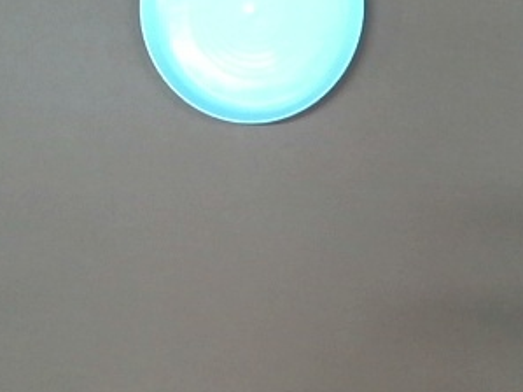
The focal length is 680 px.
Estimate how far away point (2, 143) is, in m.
0.61
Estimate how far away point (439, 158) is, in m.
0.58
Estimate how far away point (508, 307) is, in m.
0.60
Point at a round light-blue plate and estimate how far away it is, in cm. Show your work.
Position in the image: (253, 2)
Endpoints: (139, 6), (364, 6)
Apparent span = 364 - 139 = 225 px
Real span ≈ 18.7 cm
Depth = focal length * real span / apparent span = 680 * 18.7 / 225 = 56.5 cm
